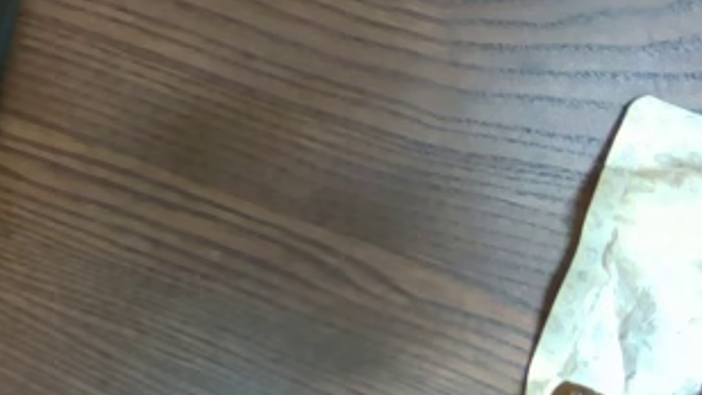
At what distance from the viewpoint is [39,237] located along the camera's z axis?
0.281 metres

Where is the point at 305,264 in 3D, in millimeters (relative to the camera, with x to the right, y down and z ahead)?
(-18, 25, 275)

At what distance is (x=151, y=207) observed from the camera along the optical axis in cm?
27.7

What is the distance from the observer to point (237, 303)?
279 millimetres

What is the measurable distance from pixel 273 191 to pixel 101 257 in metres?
0.074

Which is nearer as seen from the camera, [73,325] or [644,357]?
[644,357]

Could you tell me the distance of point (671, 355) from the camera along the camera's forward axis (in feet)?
0.807

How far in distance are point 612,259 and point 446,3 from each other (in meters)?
0.103

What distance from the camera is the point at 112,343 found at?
0.284 meters

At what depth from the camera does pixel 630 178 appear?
0.257 metres

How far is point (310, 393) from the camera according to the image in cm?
28.1

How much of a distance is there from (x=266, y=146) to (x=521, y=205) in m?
0.093

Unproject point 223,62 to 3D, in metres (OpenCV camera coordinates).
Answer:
(-0.047, -0.049, 0.268)

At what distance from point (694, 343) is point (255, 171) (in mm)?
158

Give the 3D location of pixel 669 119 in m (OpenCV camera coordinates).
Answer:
(0.105, -0.026, 0.259)

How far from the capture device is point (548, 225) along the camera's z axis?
26.8cm

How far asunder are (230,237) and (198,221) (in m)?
0.014

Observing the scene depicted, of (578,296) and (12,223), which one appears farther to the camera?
(12,223)

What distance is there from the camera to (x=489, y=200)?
26.8 centimetres

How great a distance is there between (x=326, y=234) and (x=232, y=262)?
37mm
